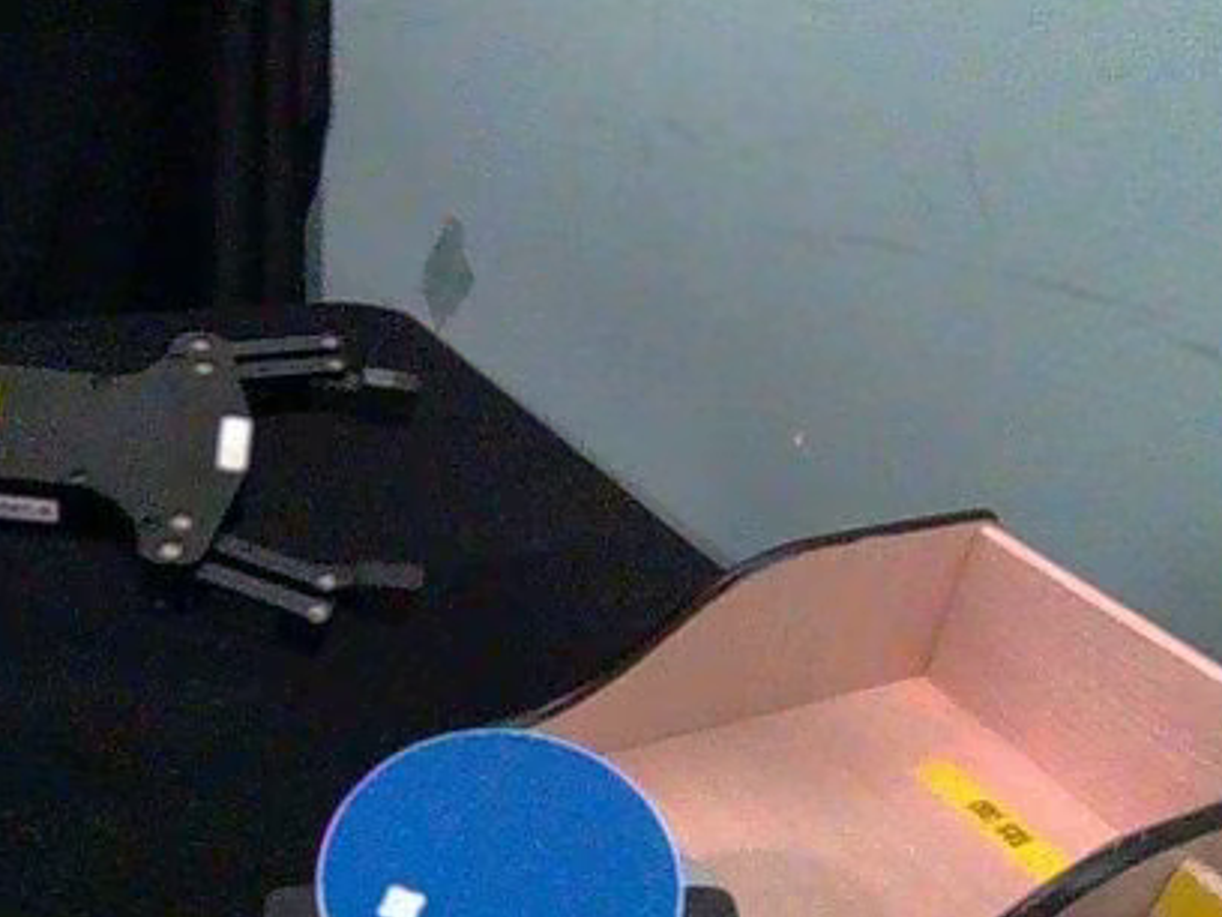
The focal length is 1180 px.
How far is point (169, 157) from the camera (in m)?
0.907
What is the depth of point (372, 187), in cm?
87.7
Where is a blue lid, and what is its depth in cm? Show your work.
Pixel: (501, 897)
Edges: (318, 887), (681, 887)
Apparent span = 681 - 318 = 363 px
Real span ≈ 4.6 cm
Distance = focal length · real span / apparent span = 1180 · 4.6 / 363 = 15.0 cm
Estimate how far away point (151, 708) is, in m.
0.444
